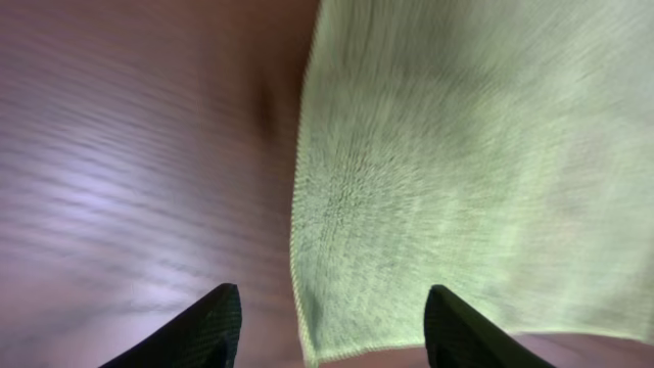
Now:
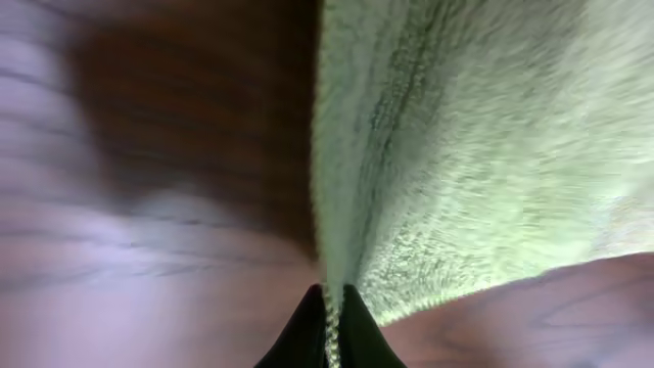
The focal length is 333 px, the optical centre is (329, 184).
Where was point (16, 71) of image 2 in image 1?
[190, 220]
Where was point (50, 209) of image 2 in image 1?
[182, 273]
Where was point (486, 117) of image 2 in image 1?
[382, 234]
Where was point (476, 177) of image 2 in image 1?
[386, 266]
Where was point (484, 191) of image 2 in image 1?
[394, 274]
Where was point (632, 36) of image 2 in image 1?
[448, 195]
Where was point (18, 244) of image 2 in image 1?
[165, 289]
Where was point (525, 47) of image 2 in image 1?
[391, 203]
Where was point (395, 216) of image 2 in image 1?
[342, 286]
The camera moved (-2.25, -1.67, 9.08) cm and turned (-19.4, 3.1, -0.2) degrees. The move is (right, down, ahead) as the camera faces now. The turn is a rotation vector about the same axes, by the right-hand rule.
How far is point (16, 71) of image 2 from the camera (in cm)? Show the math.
Same point in image 1: (190, 220)
Lens distortion: small
Without the rotation = (190, 220) rotated by (19.4, -3.1, 0.2) degrees = (165, 105)
Shift in x = 165 - 16 = 149 px
Pixels from centre = 165 - 329 = -164 px
Depth = (focal length * move right - pixels from centre * move ahead) / shift = (333 * (-2.25) - (-164) * 9.08) / 149 = (-749.25 - (-1489.12)) / 149 = 739.87 / 149 = 5.0 cm
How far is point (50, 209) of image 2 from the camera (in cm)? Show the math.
Same point in image 1: (182, 273)
Lens distortion: small
Without the rotation = (182, 273) rotated by (19.4, -3.1, 0.2) degrees = (165, 158)
Shift in x = 165 - 50 = 115 px
Pixels from centre = 165 - 329 = -164 px
Depth = (focal length * move right - pixels from centre * move ahead) / shift = (333 * (-2.25) - (-164) * 9.08) / 115 = (-749.25 - (-1489.12)) / 115 = 739.87 / 115 = 6.4 cm
